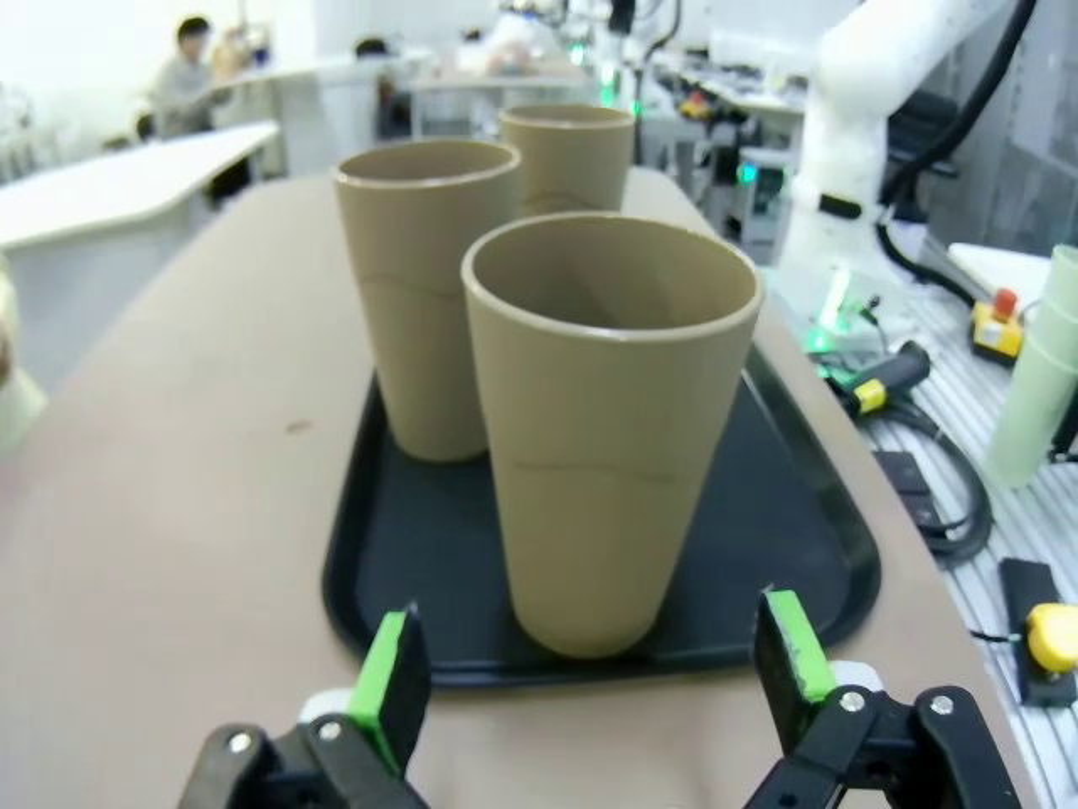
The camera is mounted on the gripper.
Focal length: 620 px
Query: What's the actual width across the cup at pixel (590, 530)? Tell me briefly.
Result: About 7 cm, judging by the image.
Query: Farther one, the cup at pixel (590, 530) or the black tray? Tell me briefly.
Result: The more distant is the black tray.
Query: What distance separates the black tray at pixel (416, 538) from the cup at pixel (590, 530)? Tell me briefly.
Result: 13 cm
